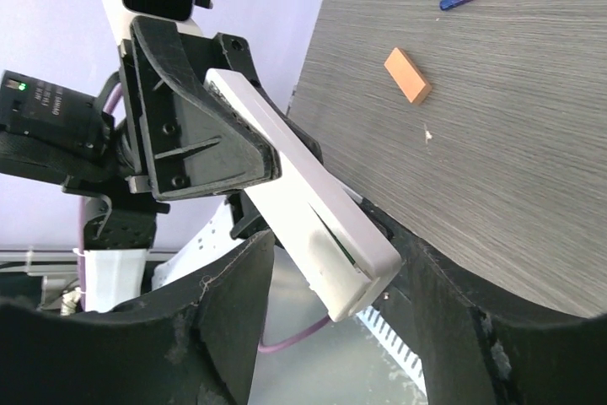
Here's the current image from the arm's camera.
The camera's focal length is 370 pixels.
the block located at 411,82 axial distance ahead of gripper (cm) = 27
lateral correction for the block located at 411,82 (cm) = right 7
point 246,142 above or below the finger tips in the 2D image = above
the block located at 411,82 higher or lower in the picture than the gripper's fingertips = higher
